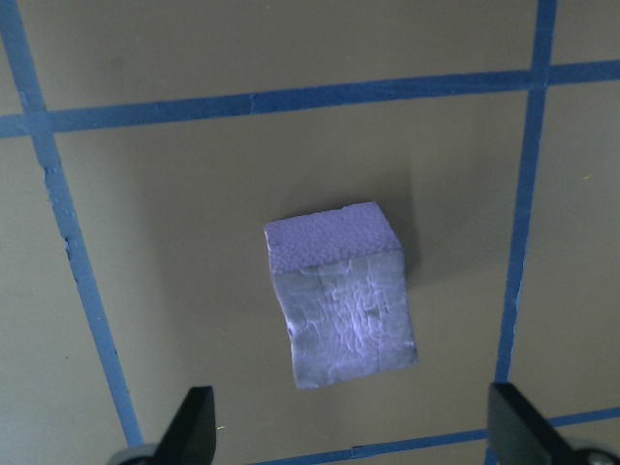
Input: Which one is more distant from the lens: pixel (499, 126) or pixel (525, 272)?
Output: Pixel (525, 272).
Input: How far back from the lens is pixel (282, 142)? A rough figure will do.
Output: Roughly 22cm.
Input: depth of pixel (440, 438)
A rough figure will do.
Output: Roughly 31cm.
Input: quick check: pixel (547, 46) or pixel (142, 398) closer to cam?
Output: Pixel (547, 46).
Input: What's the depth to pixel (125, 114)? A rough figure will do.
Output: Roughly 21cm.
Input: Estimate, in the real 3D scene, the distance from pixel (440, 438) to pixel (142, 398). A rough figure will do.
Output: Roughly 20cm.
